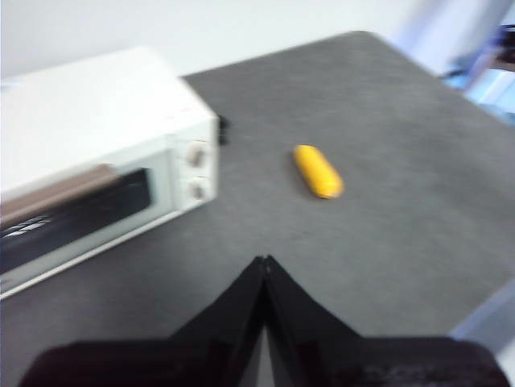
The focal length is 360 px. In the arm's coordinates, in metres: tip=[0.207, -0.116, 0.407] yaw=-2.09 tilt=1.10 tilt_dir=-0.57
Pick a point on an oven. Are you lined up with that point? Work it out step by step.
Oven: pixel (97, 178)
Where the gripper would land if lowered vertically: below the image
Gap right in the image ≈ -0.170 m
Gap up in the image ≈ 0.231 m
Image right, in the arm's axes = (cos(yaw), sin(yaw)) = (cos(-2.09), sin(-2.09)) = (-0.496, -0.868)
Image up, in the arm's axes = (-sin(yaw), cos(yaw)) = (0.868, -0.496)
Move = gap right × image right + gap up × image up = -0.170 × (-0.496, -0.868) + 0.231 × (0.868, -0.496) = (0.285, 0.033) m
Target = tip + move = (0.207, -0.116) + (0.285, 0.033) = (0.492, -0.083) m
Distance to move = √(0.285² + 0.033²) = 0.287 m
Lined up (within 0.02 m)? 0.287 ≥ 0.02, so no
